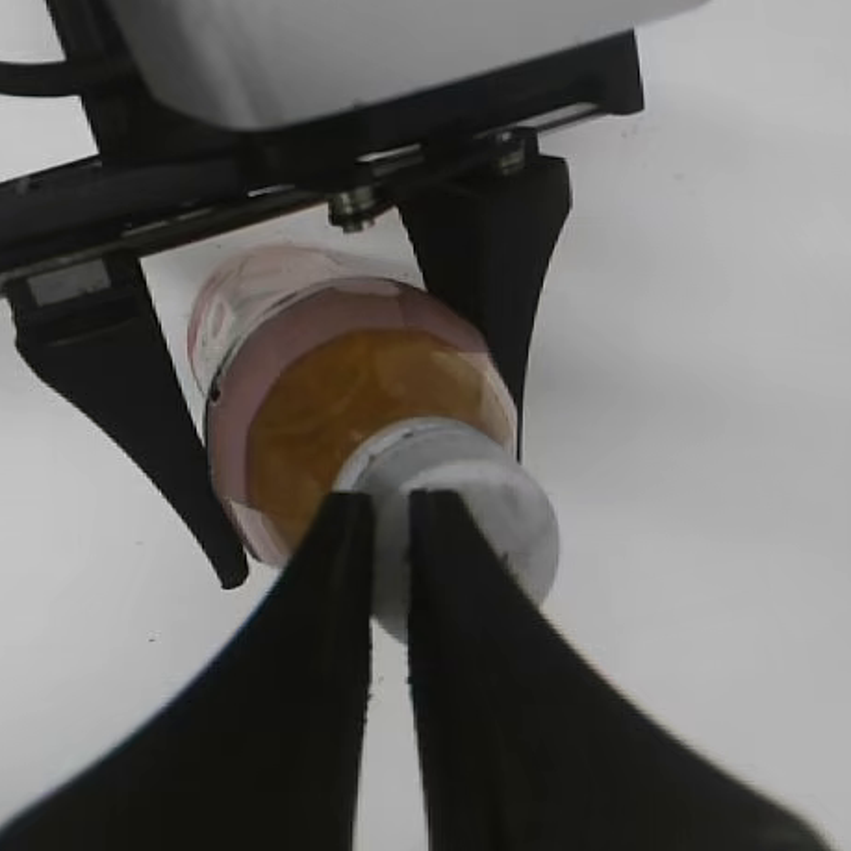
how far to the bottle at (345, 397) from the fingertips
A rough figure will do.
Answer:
About 3 centimeters straight-line.
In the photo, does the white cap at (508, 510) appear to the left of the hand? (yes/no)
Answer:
No.
